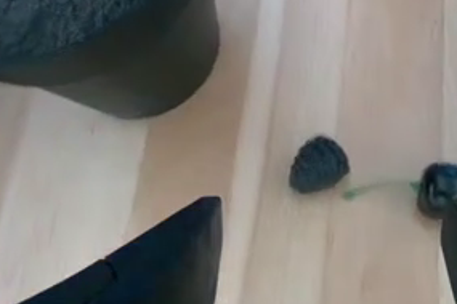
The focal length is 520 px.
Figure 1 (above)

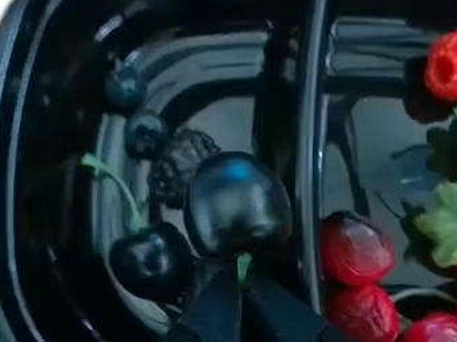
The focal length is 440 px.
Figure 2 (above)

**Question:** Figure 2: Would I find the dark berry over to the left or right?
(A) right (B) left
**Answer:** B

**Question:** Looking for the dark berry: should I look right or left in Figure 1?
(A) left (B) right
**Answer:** B

